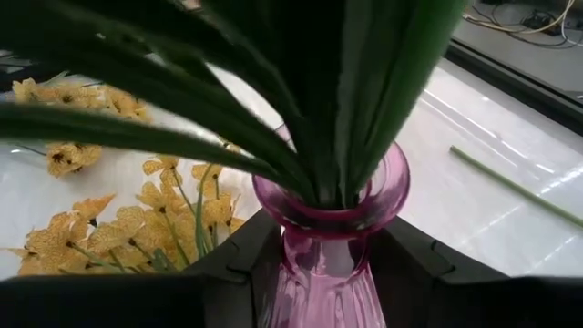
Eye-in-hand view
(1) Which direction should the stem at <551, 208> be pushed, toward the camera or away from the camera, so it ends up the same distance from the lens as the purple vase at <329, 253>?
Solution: Toward the camera
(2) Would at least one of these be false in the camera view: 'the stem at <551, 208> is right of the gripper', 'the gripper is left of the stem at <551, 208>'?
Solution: No
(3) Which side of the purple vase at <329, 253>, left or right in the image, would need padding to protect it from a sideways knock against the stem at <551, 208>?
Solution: Right
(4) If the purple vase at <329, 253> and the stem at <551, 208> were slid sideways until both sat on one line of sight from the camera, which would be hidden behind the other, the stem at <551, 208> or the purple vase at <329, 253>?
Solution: The stem
